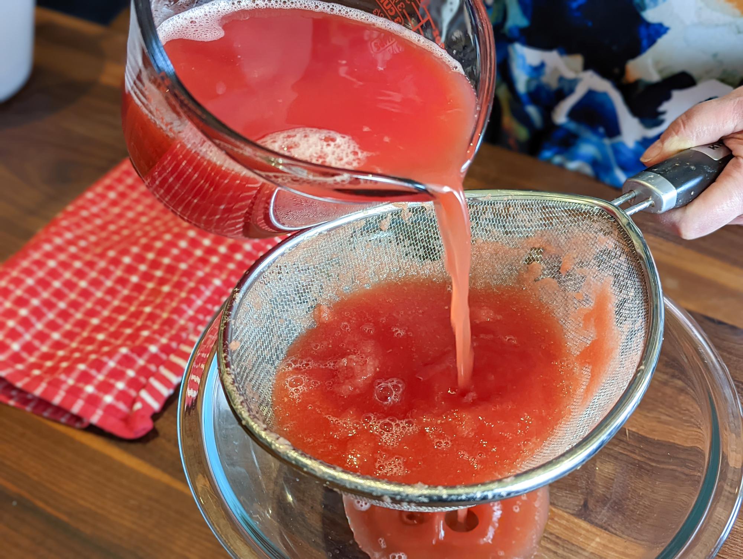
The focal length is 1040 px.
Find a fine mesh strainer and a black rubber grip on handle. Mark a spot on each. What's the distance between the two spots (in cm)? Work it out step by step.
Fine mesh strainer: at (500, 257), depth ≈ 49.7 cm
Black rubber grip on handle: at (690, 173), depth ≈ 45.9 cm
Gap in the image plane ≈ 8.7 cm
Depth gap = 49.7 - 45.9 = 3.8 cm
Total distance = √(gap in the image plane² + depth gap²) = √(8.7² + 3.8²) = 9.5 cm
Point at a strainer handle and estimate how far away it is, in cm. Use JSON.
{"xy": [675, 179], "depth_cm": 45.1}
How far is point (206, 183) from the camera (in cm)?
40.9
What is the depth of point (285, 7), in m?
0.44
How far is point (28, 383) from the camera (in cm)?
50.7
